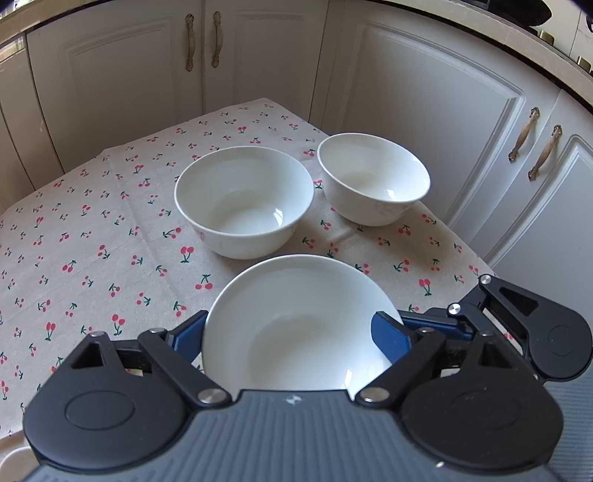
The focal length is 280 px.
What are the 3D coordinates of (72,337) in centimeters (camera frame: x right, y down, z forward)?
(-17.8, 7.1, 16.1)

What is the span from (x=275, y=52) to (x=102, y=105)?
1.484 feet

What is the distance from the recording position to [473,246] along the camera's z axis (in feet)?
1.981

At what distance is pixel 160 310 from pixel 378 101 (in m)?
0.710

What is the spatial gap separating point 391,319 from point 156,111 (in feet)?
2.083

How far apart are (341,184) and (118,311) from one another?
8.08 inches

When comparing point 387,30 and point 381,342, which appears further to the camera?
point 387,30

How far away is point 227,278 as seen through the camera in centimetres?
21.3

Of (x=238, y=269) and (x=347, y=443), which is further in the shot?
(x=238, y=269)

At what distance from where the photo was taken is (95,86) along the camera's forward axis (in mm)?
372

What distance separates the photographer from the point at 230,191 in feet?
0.814

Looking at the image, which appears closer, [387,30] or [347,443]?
[347,443]

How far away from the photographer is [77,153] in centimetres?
43.9

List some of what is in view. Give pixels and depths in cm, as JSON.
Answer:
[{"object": "smaller flowered bowl", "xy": [372, 178], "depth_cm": 29.2}, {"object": "cherry-print tablecloth", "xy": [92, 241], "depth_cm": 21.7}, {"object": "wide bowl", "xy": [244, 200], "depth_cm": 26.0}]

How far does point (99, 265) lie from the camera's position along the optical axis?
20.4cm

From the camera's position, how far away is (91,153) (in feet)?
1.529

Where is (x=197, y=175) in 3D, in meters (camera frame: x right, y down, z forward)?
(-0.082, -0.063, 0.219)

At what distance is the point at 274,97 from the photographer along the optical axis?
0.711 metres
